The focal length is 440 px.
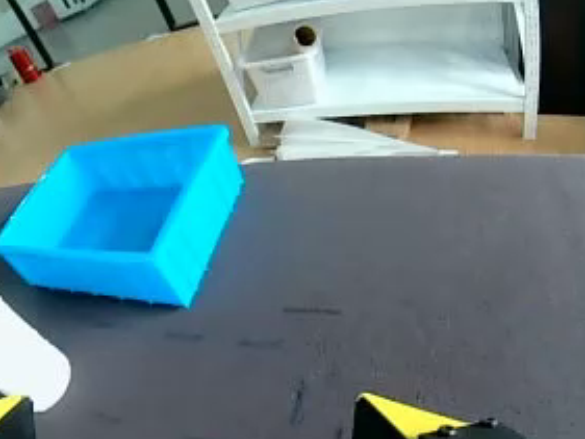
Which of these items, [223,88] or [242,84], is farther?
[223,88]

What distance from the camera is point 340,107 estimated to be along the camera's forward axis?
1.598 metres

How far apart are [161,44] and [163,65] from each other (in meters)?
0.502

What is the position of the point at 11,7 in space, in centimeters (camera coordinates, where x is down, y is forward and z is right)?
(-226.0, 343.4, -272.1)

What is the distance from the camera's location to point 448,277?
1.063 ft

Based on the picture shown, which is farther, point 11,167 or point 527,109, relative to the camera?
point 11,167

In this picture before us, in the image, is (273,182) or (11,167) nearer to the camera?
(273,182)

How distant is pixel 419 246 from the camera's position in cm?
35.0

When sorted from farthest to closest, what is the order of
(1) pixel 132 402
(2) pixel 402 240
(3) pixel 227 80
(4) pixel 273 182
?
(3) pixel 227 80 → (4) pixel 273 182 → (2) pixel 402 240 → (1) pixel 132 402

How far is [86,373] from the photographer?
0.334 metres

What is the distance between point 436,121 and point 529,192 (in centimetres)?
135.3

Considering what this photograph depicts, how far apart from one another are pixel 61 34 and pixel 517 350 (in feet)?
15.296

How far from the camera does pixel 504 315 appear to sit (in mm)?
288

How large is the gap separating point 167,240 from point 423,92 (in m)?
1.437

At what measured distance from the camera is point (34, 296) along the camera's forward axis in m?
0.423

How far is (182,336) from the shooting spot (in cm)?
34.4

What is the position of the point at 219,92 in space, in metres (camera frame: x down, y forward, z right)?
(-0.721, 2.395, -0.392)

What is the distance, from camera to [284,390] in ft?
0.953

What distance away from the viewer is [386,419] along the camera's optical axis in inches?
3.57

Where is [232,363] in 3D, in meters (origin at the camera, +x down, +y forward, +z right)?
(0.107, 0.315, -0.043)

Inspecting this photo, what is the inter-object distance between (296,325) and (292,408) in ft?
0.222

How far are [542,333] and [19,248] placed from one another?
17.99 inches

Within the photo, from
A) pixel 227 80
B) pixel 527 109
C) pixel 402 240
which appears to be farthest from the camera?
pixel 227 80
